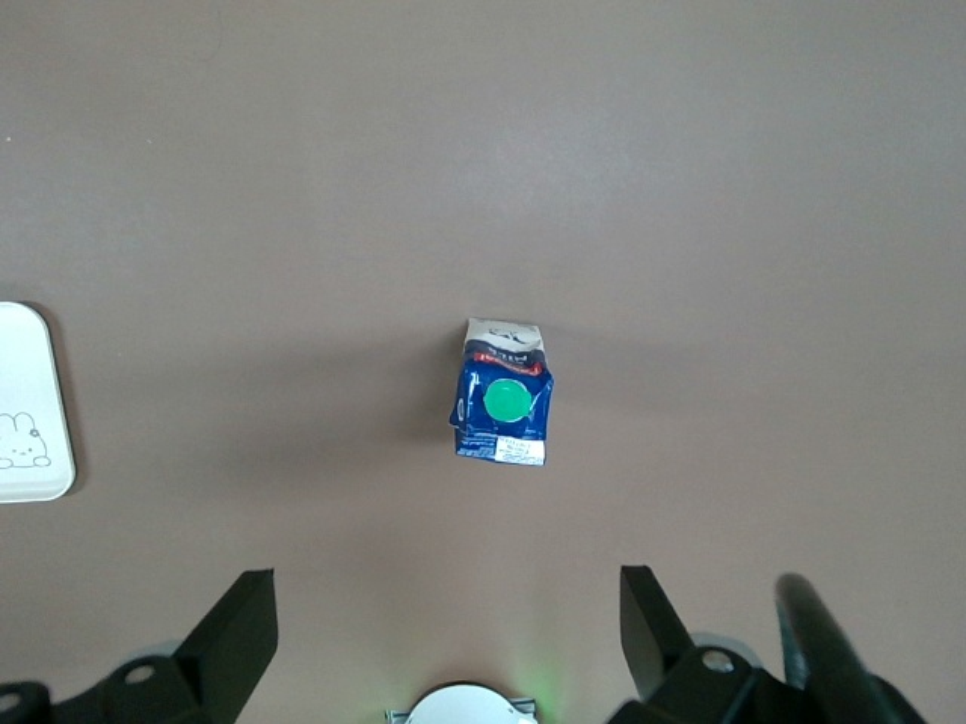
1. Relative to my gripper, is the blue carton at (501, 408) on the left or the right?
Right!
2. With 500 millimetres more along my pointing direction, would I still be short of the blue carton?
Nope
